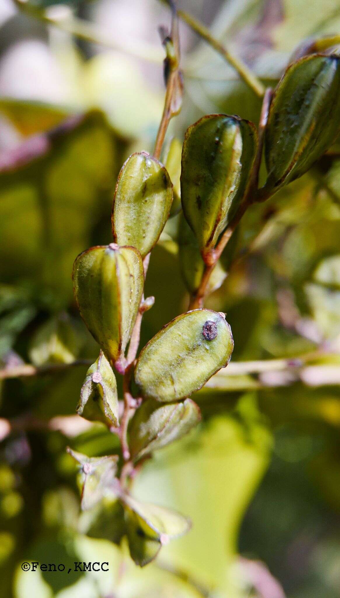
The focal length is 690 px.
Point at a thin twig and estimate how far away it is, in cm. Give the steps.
Location: (224, 54)
Edges: (179, 10), (264, 92)
Size in pixels = sqrt((264 - 179)^2 + (92 - 10)^2) = 118 px
True size ≈ 2.5 cm
Distance = focal length * true size / size in pixels = 690 * 2.5 / 118 = 14.6 cm
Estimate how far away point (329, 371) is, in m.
0.163
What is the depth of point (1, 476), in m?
0.172
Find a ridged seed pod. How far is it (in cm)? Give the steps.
Location: (109, 295)
Edges: (106, 245), (118, 370)
Size in pixels = sqrt((118 - 106)^2 + (370 - 245)^2) = 126 px
True size ≈ 1.9 cm
Distance = focal length * true size / size in pixels = 690 * 1.9 / 126 = 10.4 cm
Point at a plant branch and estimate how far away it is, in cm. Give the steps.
Location: (239, 212)
Edges: (194, 308), (271, 90)
Size in pixels = sqrt((271 - 194)^2 + (308 - 90)^2) = 231 px
True size ≈ 3.9 cm
Distance = focal length * true size / size in pixels = 690 * 3.9 / 231 = 11.6 cm
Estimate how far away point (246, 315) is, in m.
0.183
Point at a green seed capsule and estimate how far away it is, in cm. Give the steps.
Location: (215, 173)
Edges: (200, 250), (226, 115)
Size in pixels = sqrt((226 - 200)^2 + (250 - 115)^2) = 137 px
True size ≈ 2.2 cm
Distance = focal length * true size / size in pixels = 690 * 2.2 / 137 = 11.1 cm
